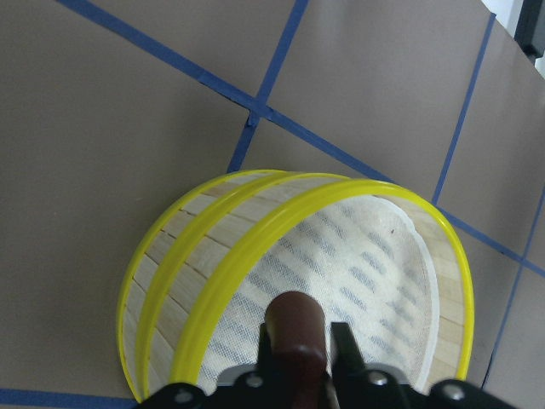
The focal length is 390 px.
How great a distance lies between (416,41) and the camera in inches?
15.39

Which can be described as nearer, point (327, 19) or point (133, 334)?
point (133, 334)

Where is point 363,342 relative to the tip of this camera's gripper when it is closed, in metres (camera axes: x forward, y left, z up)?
(0.114, -0.049, -0.038)

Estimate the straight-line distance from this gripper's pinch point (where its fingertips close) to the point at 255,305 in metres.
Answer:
0.07

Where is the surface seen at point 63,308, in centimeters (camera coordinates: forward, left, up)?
(25.1, 13.6, -6.7)

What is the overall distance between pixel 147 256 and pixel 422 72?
0.32m

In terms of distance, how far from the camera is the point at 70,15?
23.3 centimetres

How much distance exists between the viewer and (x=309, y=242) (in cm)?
23.5

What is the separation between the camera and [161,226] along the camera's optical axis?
0.869 ft

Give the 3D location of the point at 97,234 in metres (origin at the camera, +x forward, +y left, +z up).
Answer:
(0.256, 0.116, -0.020)

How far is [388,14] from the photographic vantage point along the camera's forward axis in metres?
0.37

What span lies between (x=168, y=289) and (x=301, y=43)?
22.1 centimetres

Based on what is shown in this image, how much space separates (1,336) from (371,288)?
0.23 m

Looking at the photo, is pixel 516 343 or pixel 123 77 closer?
pixel 123 77

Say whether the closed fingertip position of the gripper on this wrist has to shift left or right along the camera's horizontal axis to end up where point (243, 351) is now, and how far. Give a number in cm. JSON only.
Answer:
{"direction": "left", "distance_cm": 3.0}

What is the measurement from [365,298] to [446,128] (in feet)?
0.83

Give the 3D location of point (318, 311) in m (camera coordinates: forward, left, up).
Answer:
(0.154, -0.017, -0.042)

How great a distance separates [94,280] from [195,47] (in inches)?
6.79

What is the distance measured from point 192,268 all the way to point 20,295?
0.12 m

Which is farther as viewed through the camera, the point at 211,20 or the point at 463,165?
the point at 463,165

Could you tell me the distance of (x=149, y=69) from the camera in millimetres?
260

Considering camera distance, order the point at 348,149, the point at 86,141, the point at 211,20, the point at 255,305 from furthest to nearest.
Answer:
1. the point at 348,149
2. the point at 211,20
3. the point at 86,141
4. the point at 255,305

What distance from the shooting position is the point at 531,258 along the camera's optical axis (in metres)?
0.58

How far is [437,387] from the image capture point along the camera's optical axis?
0.357 ft

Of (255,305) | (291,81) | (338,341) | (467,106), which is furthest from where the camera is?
(467,106)

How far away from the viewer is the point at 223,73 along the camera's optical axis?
28.8cm

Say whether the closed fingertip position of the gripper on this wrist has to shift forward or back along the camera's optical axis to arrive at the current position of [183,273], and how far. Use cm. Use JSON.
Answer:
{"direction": "forward", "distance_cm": 4.8}
